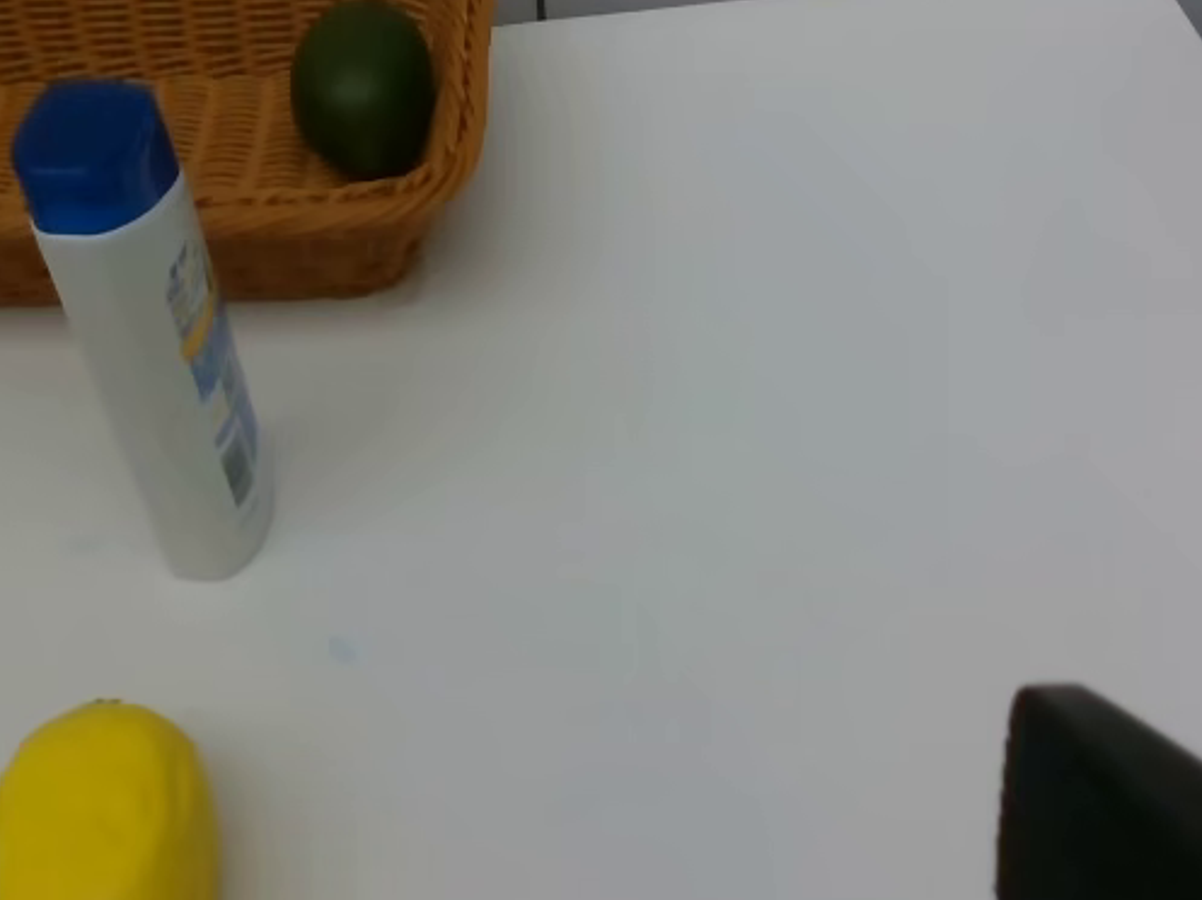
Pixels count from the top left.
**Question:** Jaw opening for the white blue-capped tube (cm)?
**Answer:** 4.1 centimeters.

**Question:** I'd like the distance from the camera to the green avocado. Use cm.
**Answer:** 55.8 centimeters.

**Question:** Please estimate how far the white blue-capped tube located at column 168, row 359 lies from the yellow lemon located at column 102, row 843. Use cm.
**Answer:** 12.7 centimeters.

